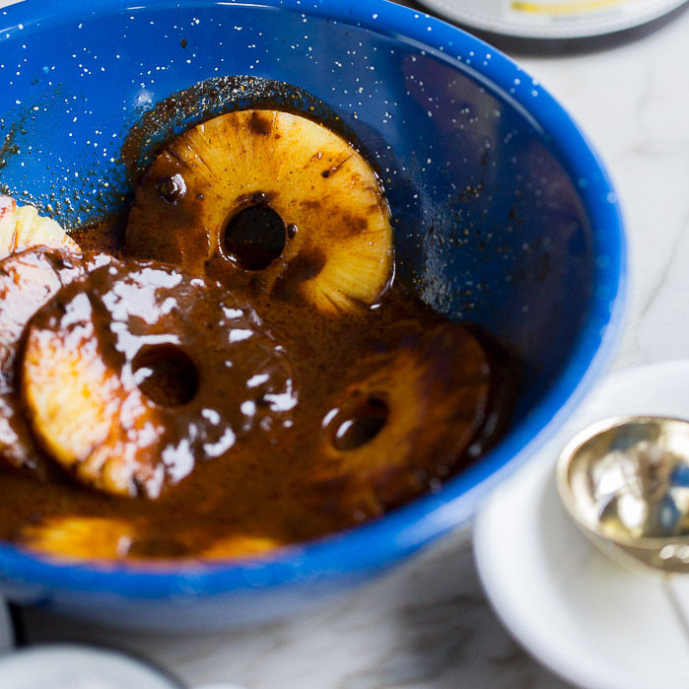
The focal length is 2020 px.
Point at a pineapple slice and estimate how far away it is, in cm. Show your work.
Pixel: (148, 377)
Edge pixels: (23, 388), (288, 365)
Span in the image = √((288 - 23)² + (388 - 365)²) = 266 px
Physical span ≈ 7.4 cm
Distance from the camera = focal length · physical span / span in the image = 2020 · 7.4 / 266 = 56.2 cm
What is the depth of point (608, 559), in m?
0.557
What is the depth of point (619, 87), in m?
0.734
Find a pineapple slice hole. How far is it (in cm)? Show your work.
Pixel: (254, 237)
Edge pixels: (241, 264), (270, 206)
Span in the image = √((270 - 241)² + (264 - 206)²) = 65 px
Physical span ≈ 2.0 cm
Distance from the camera = focal length · physical span / span in the image = 2020 · 2.0 / 65 = 62.2 cm
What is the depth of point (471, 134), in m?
0.595
